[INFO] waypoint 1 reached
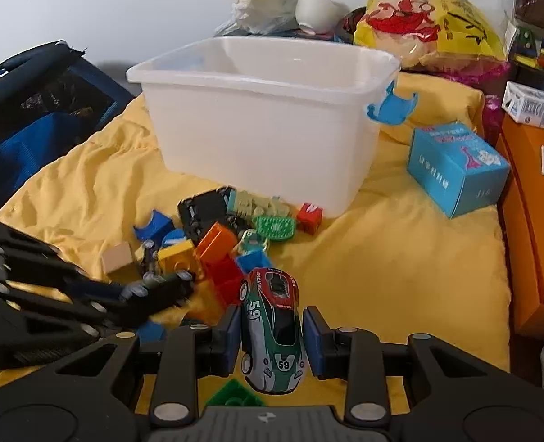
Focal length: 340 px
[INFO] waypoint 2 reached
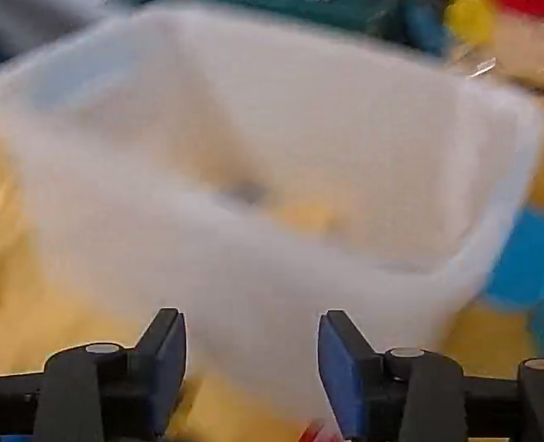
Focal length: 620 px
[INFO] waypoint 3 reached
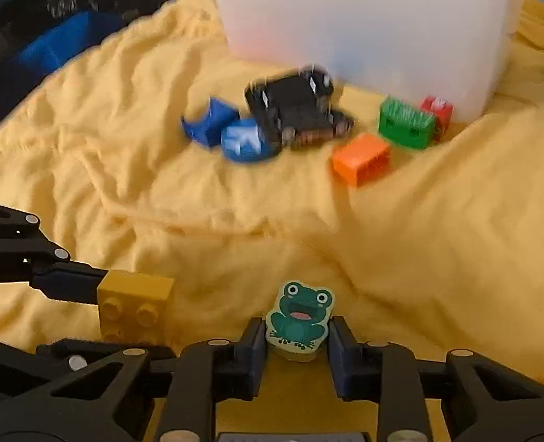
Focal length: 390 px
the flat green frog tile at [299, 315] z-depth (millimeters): 142
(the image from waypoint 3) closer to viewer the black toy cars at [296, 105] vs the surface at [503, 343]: surface at [503, 343]
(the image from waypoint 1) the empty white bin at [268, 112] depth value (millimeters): 283
